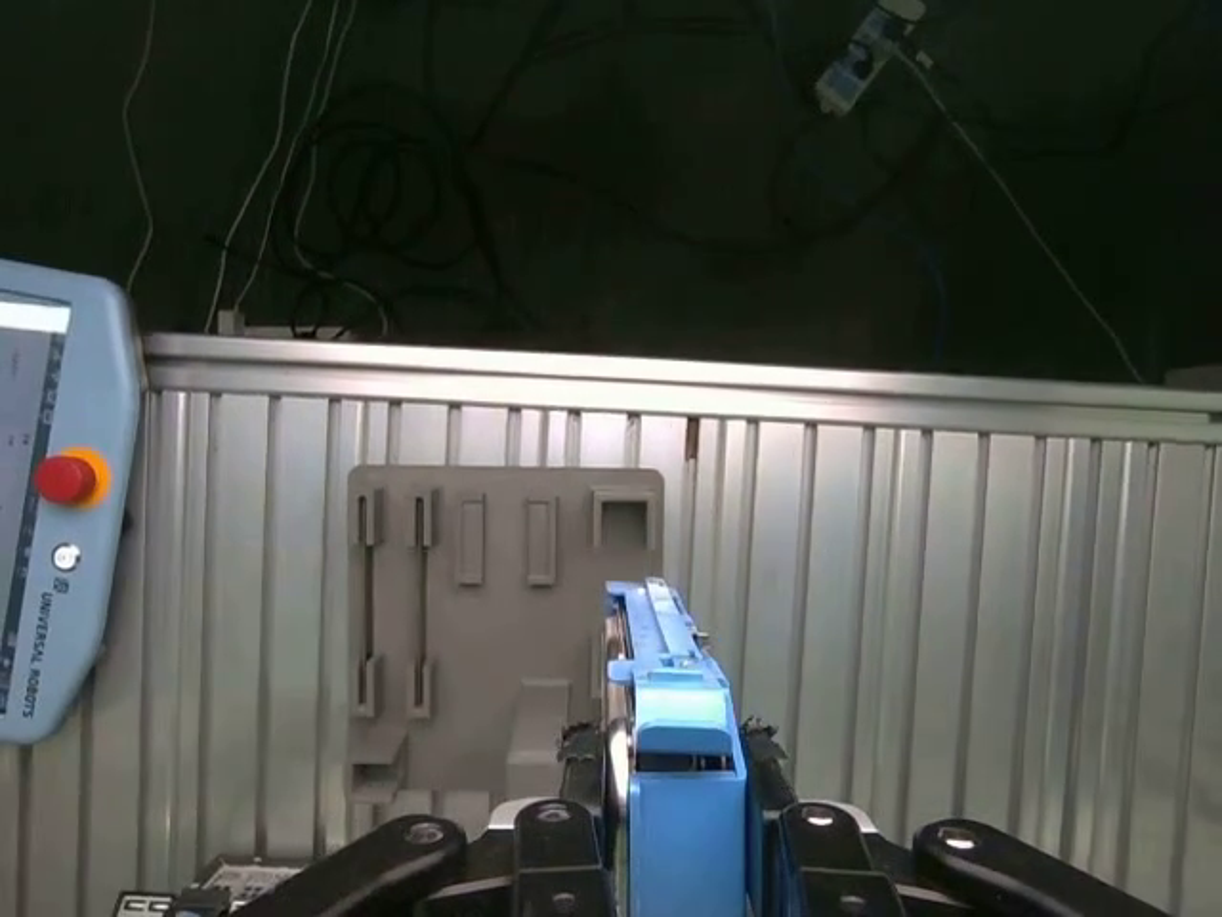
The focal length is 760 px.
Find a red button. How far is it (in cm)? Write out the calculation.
Pixel: (65, 478)
Endpoints: (65, 455), (65, 505)
Size in pixels = 505 - 455 = 50 px
Actual size ≈ 3.0 cm
Distance from the camera = focal length × actual size / size in pixels = 760 × 3.0 / 50 = 45.6 cm
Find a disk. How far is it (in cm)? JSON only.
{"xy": [673, 738], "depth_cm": 13.6}
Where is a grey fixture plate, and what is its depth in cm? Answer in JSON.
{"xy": [506, 612], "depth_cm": 49.8}
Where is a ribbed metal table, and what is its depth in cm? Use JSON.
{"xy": [955, 612], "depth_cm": 51.4}
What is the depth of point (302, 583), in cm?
50.3
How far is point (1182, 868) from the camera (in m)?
0.523
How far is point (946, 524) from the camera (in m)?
0.512
